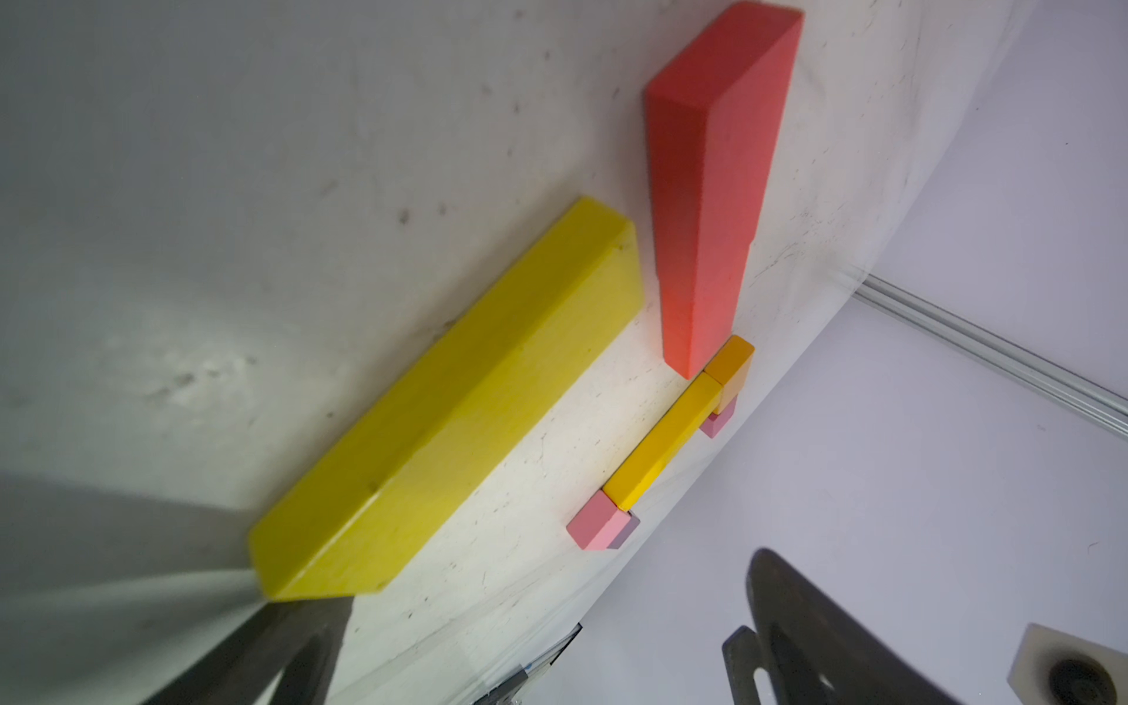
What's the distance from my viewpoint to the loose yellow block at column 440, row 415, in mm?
Roughly 70 mm from the viewpoint.
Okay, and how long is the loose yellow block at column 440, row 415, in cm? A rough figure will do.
It comes to about 9 cm.
